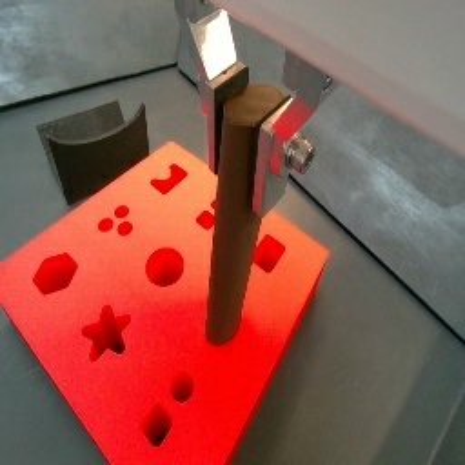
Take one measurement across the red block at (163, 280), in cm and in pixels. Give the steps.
True span ≈ 22.7 cm
Endpoints: (101, 193), (255, 408)
Apparent span = sqrt((255 - 101)^2 + (408 - 193)^2) = 264 px
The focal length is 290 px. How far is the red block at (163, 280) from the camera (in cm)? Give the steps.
Distance from the camera = focal length * true span / apparent span = 290 * 22.7 / 264 = 24.9 cm
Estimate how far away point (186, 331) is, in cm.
23.0
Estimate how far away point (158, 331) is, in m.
0.228
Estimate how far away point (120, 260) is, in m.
0.262
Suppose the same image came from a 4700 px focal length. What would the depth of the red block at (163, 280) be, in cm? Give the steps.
Distance from the camera = focal length * true span / apparent span = 4700 * 22.7 / 264 = 404.1 cm
